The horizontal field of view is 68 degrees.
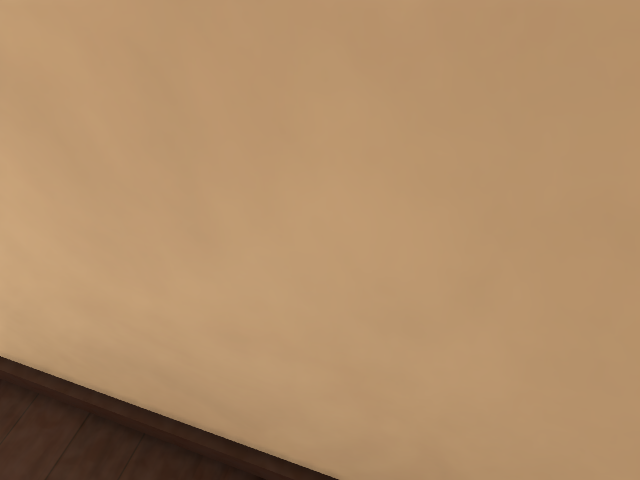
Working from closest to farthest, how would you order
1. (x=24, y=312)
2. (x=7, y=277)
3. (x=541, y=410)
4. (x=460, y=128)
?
(x=460, y=128)
(x=541, y=410)
(x=7, y=277)
(x=24, y=312)

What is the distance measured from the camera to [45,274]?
713mm

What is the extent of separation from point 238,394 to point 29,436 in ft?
2.27

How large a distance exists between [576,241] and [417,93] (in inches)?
6.31

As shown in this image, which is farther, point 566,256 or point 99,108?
point 99,108

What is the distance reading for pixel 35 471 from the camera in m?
1.10

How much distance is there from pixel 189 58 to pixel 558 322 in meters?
0.37

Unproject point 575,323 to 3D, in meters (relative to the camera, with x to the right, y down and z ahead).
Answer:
(0.218, 0.071, 0.403)

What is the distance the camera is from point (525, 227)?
0.35 meters

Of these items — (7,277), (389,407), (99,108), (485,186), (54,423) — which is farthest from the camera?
(54,423)

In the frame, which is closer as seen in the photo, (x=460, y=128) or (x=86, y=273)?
(x=460, y=128)

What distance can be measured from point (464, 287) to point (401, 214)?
96mm

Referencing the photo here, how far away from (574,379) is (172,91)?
0.45 metres

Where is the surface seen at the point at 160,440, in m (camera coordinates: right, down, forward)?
(-0.383, 0.482, 1.137)

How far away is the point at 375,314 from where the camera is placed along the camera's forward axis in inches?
19.48

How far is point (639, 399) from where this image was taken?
0.45m

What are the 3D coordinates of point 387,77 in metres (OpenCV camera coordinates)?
(0.042, -0.102, 0.297)

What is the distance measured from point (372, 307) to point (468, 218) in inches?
6.52

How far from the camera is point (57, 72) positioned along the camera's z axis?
39.2 centimetres

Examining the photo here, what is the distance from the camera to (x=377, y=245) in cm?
41.5

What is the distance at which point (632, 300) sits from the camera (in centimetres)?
36.3

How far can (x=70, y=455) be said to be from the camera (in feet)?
3.67

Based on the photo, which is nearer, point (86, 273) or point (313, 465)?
point (86, 273)
